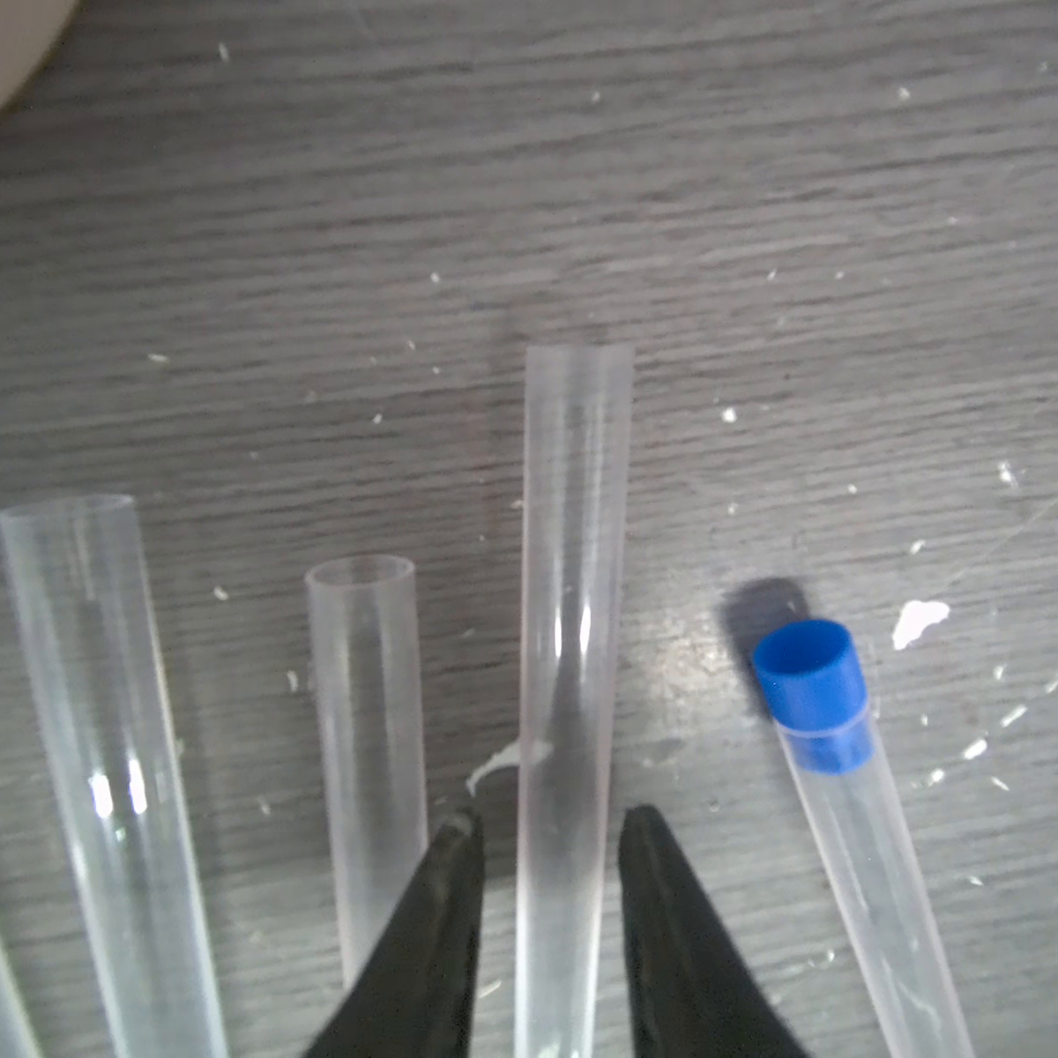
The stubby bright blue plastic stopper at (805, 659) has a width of 14 mm.
